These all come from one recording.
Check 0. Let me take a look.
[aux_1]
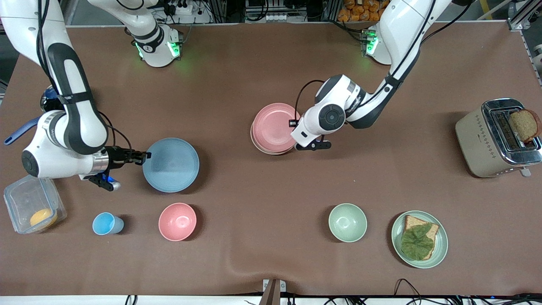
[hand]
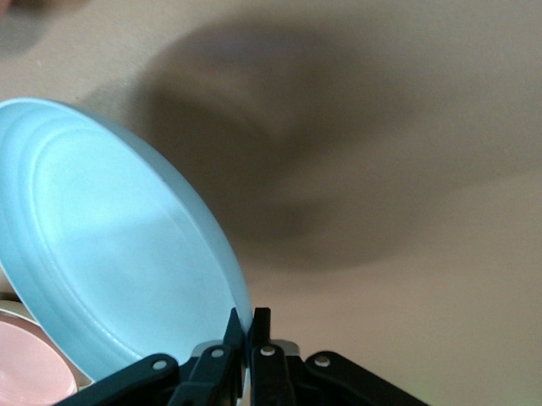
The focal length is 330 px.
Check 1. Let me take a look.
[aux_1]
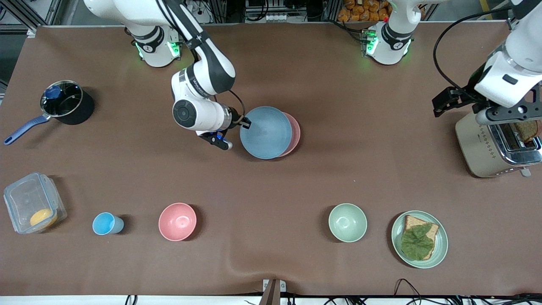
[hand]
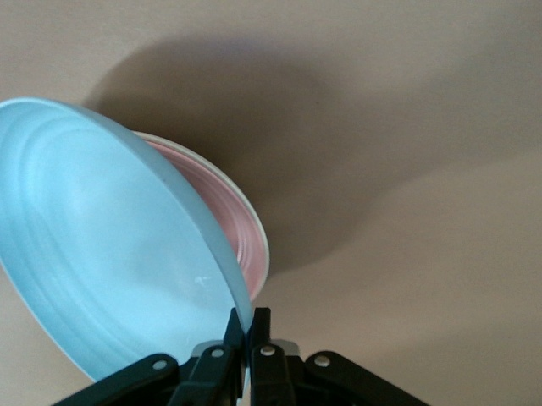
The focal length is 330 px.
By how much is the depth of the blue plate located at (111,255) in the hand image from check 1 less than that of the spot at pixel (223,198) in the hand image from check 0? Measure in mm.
71 mm.
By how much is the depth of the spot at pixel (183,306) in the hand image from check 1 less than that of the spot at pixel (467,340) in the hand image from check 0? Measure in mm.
102 mm.
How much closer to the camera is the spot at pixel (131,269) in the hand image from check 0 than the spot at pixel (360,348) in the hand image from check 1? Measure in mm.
147 mm.
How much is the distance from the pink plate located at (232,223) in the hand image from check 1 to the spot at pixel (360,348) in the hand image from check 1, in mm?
226 mm.
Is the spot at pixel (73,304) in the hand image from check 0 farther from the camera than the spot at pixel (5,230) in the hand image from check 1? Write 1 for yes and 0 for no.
1
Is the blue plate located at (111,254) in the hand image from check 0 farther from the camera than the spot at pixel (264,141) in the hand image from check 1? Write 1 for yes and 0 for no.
0
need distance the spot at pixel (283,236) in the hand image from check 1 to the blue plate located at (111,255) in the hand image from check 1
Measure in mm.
129 mm.
